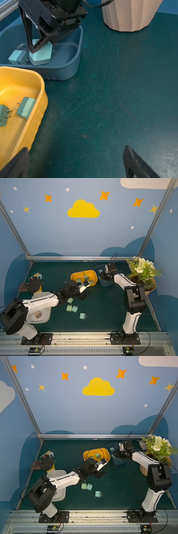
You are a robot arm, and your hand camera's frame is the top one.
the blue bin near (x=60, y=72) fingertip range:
0.19 m
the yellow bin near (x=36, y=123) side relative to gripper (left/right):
Left
